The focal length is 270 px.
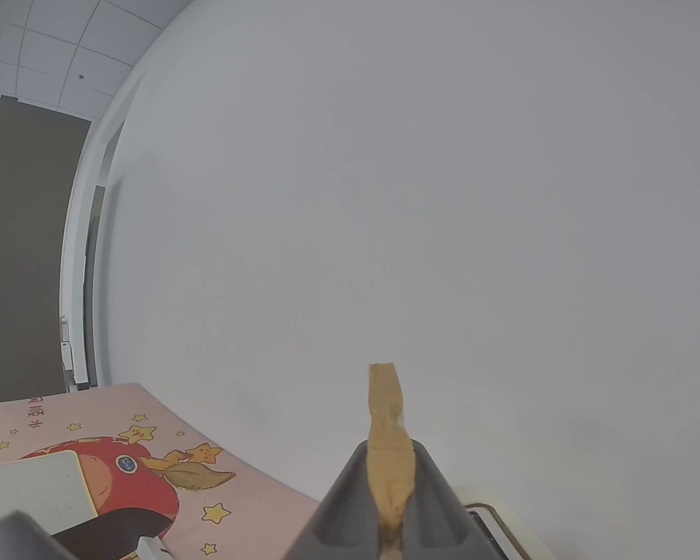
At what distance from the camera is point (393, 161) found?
0.309m

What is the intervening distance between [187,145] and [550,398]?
2.859ft

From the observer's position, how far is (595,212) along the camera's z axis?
0.189 m

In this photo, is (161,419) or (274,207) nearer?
(274,207)

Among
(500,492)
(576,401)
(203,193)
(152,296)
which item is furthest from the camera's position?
(152,296)

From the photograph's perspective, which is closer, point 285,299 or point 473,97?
point 473,97

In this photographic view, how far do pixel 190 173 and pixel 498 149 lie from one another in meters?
0.637

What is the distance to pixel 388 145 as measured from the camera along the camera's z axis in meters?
0.315

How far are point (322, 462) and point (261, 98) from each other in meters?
0.616

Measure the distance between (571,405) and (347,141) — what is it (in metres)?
0.405

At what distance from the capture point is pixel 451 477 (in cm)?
23.0

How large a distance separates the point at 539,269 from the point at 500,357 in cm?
9.3

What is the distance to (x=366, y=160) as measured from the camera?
330 mm

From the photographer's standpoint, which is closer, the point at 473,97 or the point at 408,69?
the point at 473,97

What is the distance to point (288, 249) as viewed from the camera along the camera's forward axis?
1.256 feet

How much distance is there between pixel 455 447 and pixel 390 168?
32.3cm

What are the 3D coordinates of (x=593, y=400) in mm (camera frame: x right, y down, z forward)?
(222, 110, 171)

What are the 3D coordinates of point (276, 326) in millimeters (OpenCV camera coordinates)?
(-107, 65, 383)

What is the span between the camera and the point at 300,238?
37.2 centimetres

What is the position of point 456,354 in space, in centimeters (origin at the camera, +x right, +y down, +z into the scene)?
(10.4, 7.4, 24.7)

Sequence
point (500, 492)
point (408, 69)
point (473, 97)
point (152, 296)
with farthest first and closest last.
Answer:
point (152, 296) → point (408, 69) → point (473, 97) → point (500, 492)

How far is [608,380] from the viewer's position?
0.546 feet

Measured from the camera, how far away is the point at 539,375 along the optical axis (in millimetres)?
202
